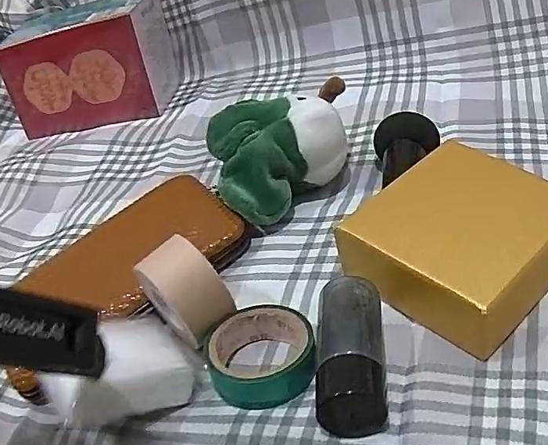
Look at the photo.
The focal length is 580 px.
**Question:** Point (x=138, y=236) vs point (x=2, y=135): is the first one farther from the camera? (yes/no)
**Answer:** no

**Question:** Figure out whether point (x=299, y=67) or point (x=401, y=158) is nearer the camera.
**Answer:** point (x=401, y=158)

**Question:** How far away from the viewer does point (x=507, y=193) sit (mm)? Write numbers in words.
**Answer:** two hundred fifty millimetres

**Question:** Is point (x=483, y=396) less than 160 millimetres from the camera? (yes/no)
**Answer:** no

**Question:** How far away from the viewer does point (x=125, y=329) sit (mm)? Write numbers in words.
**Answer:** two hundred thirty-seven millimetres

